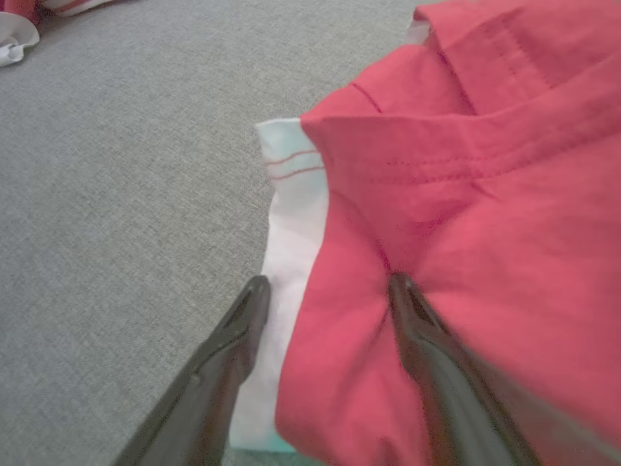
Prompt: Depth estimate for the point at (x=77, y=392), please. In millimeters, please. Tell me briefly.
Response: 110 mm, roughly.

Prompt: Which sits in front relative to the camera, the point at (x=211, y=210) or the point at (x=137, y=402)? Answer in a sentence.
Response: The point at (x=137, y=402) is nearer.

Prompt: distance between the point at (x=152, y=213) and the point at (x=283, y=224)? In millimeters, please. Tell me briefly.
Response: Close to 68 mm.

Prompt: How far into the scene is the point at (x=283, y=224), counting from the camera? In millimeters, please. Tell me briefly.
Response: About 110 mm.

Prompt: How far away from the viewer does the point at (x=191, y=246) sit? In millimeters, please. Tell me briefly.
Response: 130 mm, roughly.

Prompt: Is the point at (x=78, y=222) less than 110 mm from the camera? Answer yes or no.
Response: No

